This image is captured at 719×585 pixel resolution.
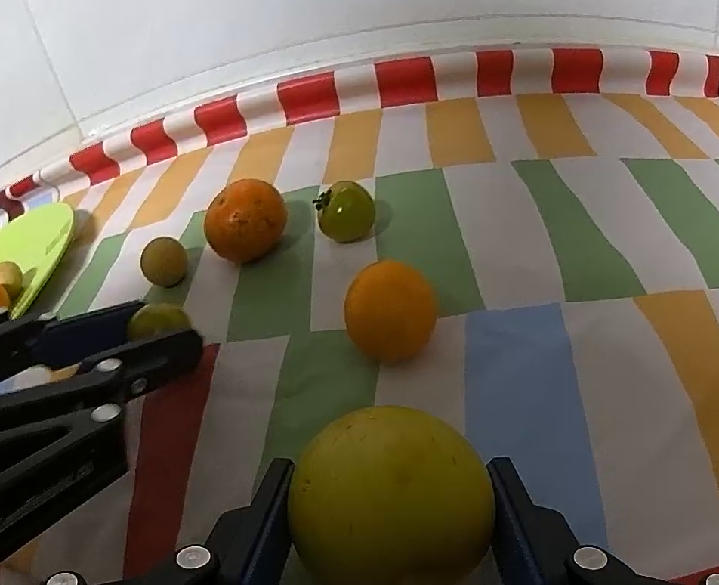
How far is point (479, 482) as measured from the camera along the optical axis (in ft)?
0.304

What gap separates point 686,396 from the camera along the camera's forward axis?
128mm

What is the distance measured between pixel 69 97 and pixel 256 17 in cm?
19.3

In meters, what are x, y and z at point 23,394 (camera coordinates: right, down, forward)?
(-0.093, 0.025, 0.102)

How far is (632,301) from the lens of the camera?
0.164 meters

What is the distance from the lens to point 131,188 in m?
0.349

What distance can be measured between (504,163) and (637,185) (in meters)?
0.077

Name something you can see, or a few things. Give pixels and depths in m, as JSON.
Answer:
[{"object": "large yellow-green fruit", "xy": [392, 504], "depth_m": 0.085}]

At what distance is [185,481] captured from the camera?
0.147 m

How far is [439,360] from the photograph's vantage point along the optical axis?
0.536ft

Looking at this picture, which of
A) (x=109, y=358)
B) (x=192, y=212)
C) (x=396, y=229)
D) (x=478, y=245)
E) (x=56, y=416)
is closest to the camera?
(x=56, y=416)

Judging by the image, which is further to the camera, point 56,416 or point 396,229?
point 396,229

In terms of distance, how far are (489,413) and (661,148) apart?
22.7cm

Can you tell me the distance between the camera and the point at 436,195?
241 mm

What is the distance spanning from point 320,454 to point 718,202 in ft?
0.808

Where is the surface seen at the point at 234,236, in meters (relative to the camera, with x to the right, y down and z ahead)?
(-0.058, -0.027, 0.212)

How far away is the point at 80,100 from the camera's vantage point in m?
0.351
